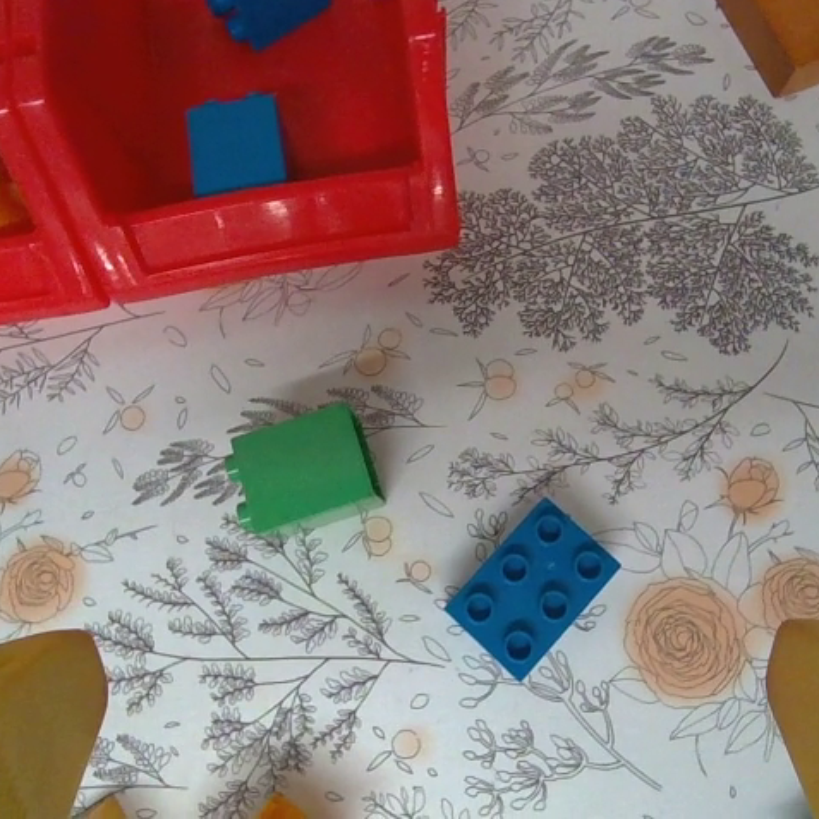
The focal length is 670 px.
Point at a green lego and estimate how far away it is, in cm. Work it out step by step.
Pixel: (304, 471)
Endpoints: (244, 491), (368, 451)
Span in pixels = √((368 - 244)² + (491 - 451)²) = 130 px
Real span ≈ 4.0 cm
Depth = focal length · real span / span in pixels = 670 · 4.0 / 130 = 20.6 cm
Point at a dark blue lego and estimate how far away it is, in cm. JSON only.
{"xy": [258, 19], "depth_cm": 26.3}
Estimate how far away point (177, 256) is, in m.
0.218
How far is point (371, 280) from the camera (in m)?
0.253
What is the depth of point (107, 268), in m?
0.215
